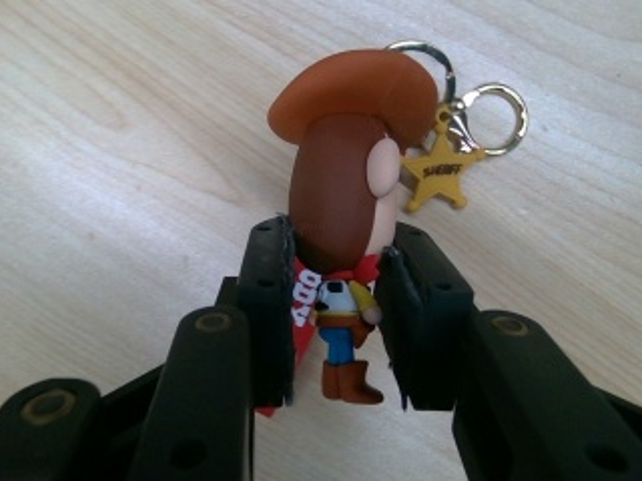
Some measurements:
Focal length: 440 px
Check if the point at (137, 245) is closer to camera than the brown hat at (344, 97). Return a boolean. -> false
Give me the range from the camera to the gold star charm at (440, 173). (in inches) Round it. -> The gold star charm at (440, 173) lies at roughly 6 in from the camera.
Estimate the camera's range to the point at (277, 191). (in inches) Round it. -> The distance from the camera to the point at (277, 191) comes out to 6 in.
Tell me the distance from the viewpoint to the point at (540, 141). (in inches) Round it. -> Looking through the camera, the point at (540, 141) is about 6 in away.
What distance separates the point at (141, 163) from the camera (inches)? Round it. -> Measured from the camera, the point at (141, 163) is 6 in away.
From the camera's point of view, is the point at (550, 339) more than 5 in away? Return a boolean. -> false
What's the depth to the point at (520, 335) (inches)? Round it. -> From where the picture was taken, the point at (520, 335) is about 3 in away.
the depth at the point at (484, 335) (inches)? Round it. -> The distance between the lens and the point at (484, 335) is 3 in.
